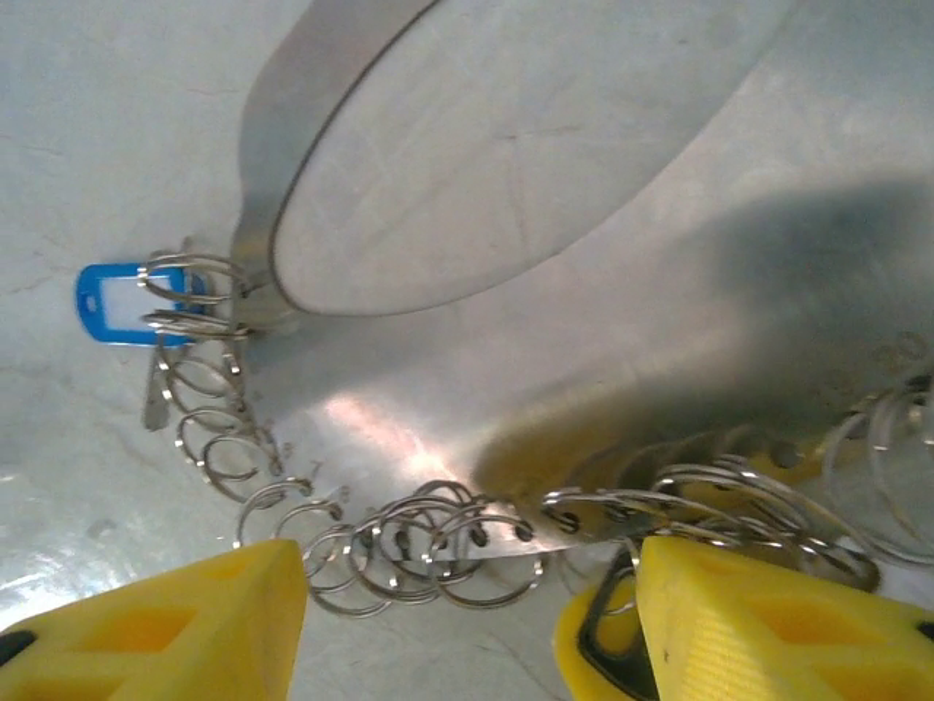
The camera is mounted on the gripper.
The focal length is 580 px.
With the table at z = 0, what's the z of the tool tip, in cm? Approximately 2.4 cm
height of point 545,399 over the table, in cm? Approximately 0.0 cm
